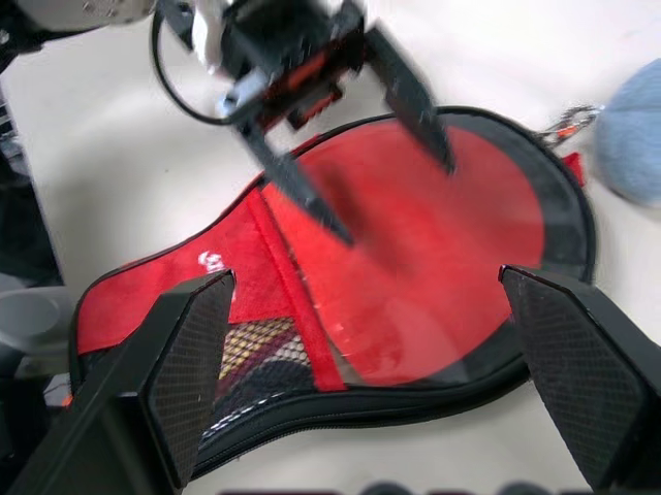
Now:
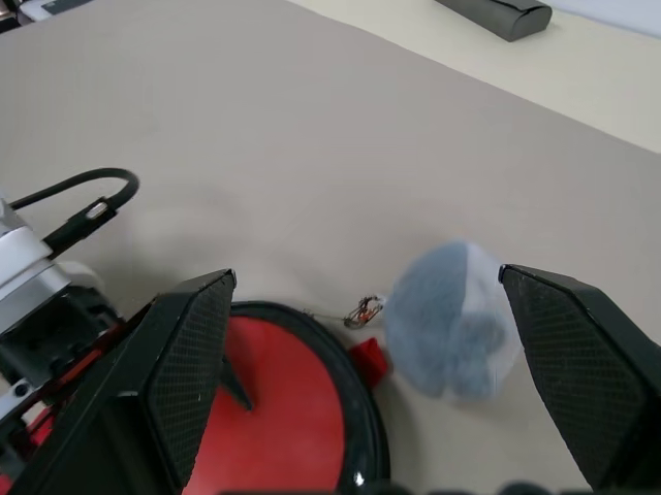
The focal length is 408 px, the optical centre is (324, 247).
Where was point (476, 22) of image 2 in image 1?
out of view
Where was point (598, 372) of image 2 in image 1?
on the gripper
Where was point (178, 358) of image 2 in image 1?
on the gripper
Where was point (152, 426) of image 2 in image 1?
on the gripper
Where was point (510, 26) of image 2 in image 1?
out of view
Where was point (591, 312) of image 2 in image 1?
on the gripper
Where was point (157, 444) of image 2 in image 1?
on the gripper
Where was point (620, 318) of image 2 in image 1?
on the gripper
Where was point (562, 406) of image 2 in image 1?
on the gripper
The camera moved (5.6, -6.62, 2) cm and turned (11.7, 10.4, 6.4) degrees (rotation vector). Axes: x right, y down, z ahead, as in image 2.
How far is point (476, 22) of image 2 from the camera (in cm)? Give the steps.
Match in image 1: out of view, so can't triangulate
Depth by eye: about 55.6 cm
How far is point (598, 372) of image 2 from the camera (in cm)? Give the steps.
Match in image 1: it moves with the camera, so can't triangulate
Depth by eye: about 6.7 cm
